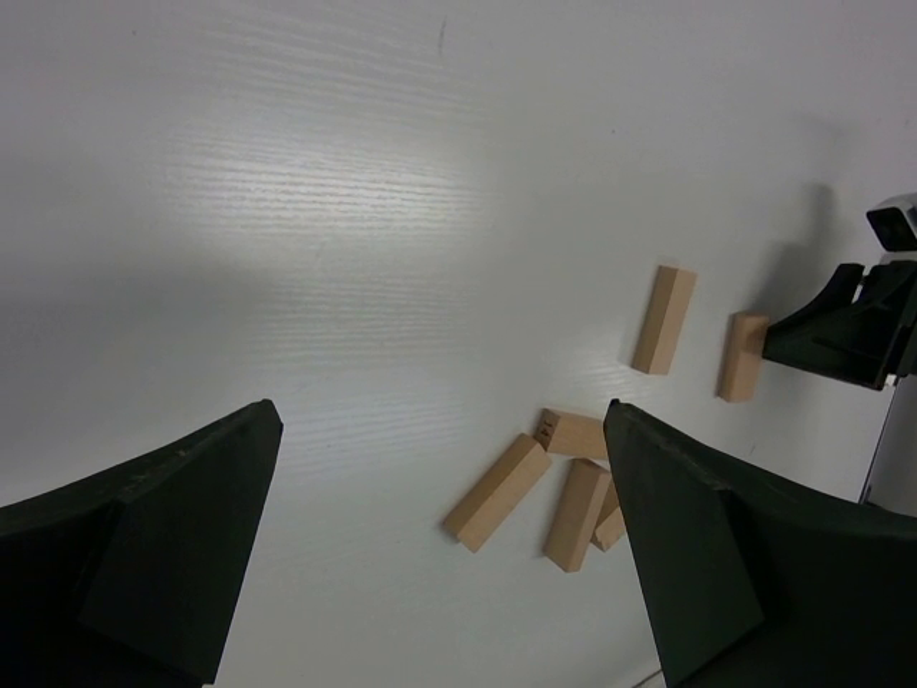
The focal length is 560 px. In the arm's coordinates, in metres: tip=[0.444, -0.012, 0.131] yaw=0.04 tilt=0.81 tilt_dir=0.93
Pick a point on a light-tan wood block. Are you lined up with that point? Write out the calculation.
Light-tan wood block: at (583, 493)
Spot straight below the gripper: (292, 325)
Gap right in the image ≈ 0.185 m
Gap up in the image ≈ -0.143 m
Image right, in the arm's axes = (cos(yaw), sin(yaw)) = (cos(0.04), sin(0.04)) = (0.999, 0.040)
Image up, in the arm's axes = (-sin(yaw), cos(yaw)) = (-0.040, 0.999)
Move = gap right × image right + gap up × image up = 0.185 × (0.999, 0.040) + (-0.143) × (-0.040, 0.999) = (0.191, -0.135) m
New position = tip + move = (0.444, -0.012) + (0.191, -0.135) = (0.635, -0.147) m
Length of the move = √(0.191² + (-0.135)²) = 0.234 m
Lined up (within 0.02 m)? 0.234 ≥ 0.02, so no
